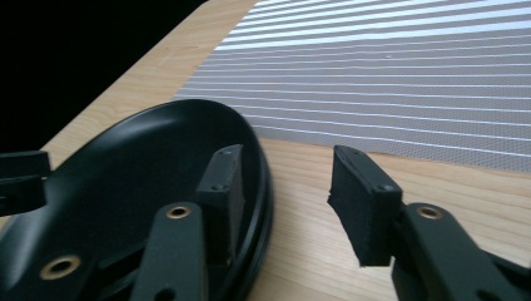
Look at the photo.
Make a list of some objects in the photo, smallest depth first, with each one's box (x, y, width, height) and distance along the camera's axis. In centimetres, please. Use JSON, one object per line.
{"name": "gray striped placemat", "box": [172, 0, 359, 173], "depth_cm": 21.5}
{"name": "black plate", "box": [0, 99, 273, 201], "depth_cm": 23.9}

